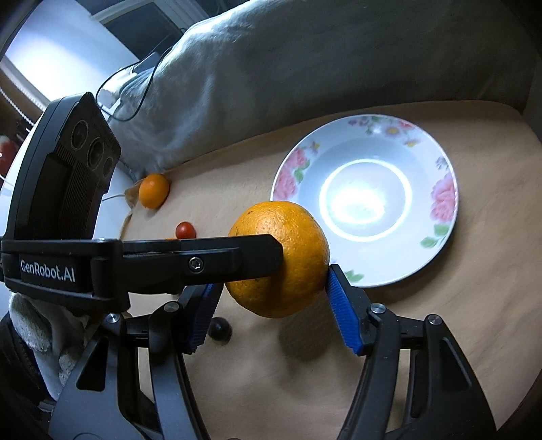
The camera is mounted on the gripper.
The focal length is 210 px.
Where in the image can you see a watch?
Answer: not visible
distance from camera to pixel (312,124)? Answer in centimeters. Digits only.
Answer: 25.1
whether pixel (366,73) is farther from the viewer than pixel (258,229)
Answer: yep
